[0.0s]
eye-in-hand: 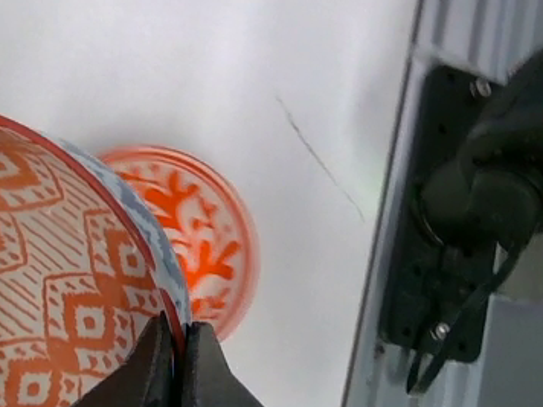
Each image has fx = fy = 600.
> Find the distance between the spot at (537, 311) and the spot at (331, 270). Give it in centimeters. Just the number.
15.3
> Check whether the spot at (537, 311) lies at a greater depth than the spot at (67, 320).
yes
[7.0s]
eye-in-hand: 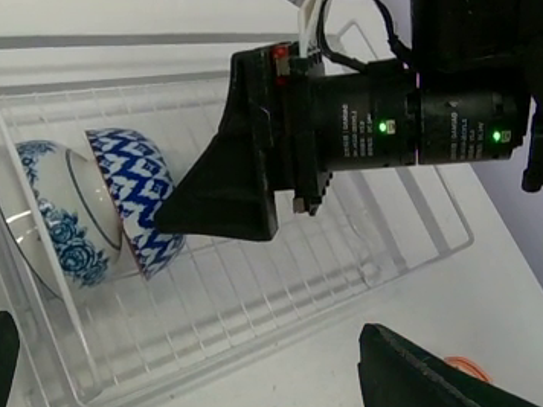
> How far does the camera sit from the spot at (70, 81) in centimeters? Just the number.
56.2
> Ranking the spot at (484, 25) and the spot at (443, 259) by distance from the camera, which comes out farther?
spot at (443, 259)
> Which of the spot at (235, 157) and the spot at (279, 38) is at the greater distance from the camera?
spot at (279, 38)
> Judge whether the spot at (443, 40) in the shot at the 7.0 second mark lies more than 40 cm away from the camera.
no
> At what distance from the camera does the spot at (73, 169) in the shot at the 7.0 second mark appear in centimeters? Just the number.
37.0
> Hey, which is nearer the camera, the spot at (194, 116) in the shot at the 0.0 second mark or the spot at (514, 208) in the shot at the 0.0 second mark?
spot at (514, 208) in the shot at the 0.0 second mark
